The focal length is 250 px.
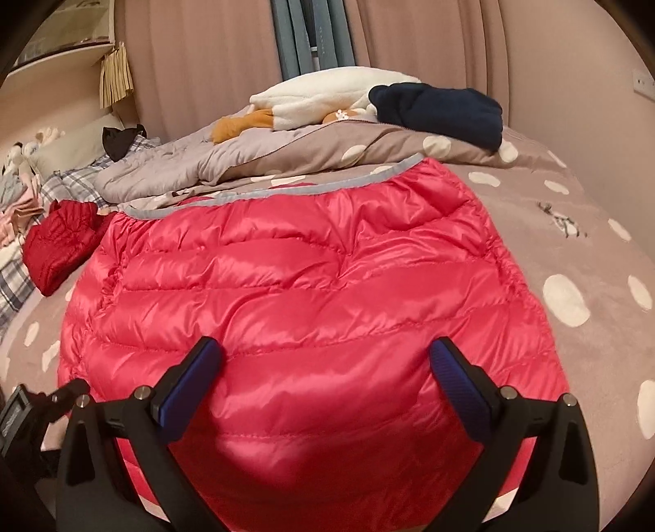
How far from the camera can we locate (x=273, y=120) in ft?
1.894

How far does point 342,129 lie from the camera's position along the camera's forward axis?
0.432m

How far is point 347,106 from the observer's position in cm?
55.8

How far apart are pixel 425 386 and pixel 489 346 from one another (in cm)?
4.0

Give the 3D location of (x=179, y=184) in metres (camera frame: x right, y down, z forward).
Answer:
(-0.383, -0.216, 0.544)

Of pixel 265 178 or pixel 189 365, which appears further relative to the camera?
pixel 265 178

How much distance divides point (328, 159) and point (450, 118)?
274 mm

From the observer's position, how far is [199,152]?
664mm

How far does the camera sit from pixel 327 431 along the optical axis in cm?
9.6

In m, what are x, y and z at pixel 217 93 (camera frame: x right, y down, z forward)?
(-0.585, -0.925, 1.003)

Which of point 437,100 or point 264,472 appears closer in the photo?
point 264,472

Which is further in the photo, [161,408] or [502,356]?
[502,356]

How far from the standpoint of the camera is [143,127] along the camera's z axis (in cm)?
98.7

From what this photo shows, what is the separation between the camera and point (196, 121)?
109.9 centimetres

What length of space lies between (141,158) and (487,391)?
1.146 metres

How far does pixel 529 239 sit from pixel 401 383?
0.270m

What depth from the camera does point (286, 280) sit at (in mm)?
154
